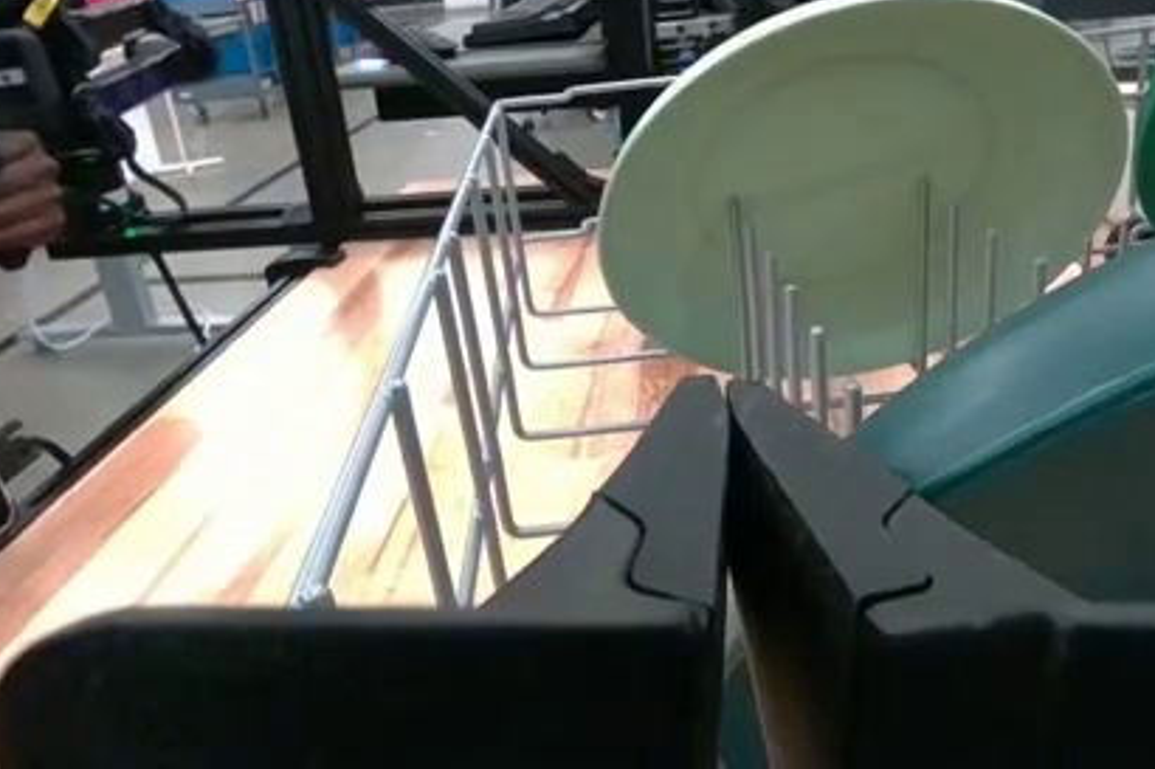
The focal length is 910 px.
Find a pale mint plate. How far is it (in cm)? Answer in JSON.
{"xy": [902, 88], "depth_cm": 34.3}
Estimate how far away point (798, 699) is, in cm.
7.5
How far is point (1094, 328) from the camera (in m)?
0.106
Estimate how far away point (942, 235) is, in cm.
39.7
